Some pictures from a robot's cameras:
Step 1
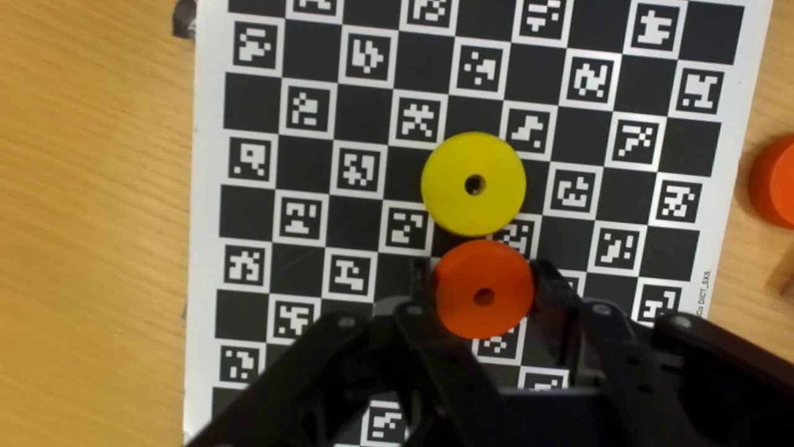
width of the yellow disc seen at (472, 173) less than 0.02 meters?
No.
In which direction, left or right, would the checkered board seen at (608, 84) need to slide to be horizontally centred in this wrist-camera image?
left
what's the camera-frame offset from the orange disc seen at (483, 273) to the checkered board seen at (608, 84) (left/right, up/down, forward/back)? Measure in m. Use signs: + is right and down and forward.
(0.046, -0.067, 0.008)
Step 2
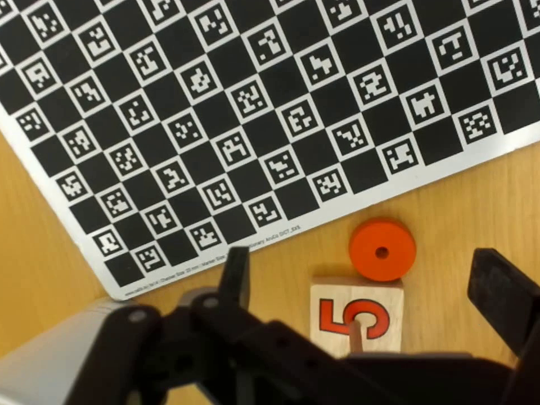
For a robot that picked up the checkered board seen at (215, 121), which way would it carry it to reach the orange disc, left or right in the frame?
right
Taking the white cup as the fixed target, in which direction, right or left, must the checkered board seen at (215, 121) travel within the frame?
left
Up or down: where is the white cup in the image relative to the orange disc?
down
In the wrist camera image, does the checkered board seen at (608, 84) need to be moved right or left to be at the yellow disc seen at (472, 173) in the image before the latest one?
left
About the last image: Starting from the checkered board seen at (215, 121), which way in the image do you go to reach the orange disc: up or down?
down
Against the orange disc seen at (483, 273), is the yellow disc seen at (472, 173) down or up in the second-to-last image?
up
